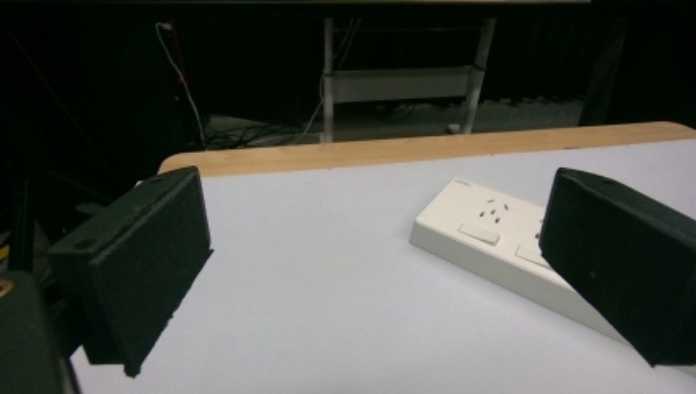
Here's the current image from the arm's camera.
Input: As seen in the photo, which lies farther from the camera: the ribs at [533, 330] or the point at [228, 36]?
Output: I'd need a view that shows the ribs, and this one doesn't.
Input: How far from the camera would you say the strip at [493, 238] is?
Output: It's about 1 ft away.
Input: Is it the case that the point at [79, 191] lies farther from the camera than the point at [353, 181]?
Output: Yes.
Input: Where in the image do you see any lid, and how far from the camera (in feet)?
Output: This photo doesn't show any lid.
